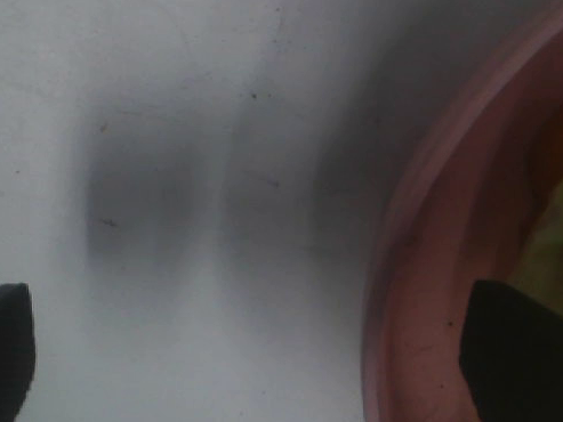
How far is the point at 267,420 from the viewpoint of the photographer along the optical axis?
17.2 cm

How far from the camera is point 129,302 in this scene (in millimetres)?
155

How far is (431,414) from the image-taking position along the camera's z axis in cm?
16.8

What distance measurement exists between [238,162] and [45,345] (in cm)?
7.5

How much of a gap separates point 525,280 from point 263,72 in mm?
79

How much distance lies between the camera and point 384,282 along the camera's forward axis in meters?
0.14

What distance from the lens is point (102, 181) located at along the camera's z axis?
0.469ft

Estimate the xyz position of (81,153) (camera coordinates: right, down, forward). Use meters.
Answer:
(-0.050, -0.014, 0.140)

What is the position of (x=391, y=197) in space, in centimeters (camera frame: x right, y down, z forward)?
(2.9, -0.4, 15.1)

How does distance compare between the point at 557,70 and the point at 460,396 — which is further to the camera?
the point at 460,396

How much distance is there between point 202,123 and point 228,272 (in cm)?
4.1

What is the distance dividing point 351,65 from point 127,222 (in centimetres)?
7.0

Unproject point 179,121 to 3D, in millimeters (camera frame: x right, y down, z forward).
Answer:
(-25, -22, 139)

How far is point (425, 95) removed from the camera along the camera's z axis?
14.3 cm

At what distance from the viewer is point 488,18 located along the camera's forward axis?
0.14 meters

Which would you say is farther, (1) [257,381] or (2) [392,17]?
(1) [257,381]

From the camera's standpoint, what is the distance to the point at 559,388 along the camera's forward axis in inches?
3.70

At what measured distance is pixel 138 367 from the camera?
0.534 feet

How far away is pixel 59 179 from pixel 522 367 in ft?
0.36

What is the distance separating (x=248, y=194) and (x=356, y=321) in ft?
0.16
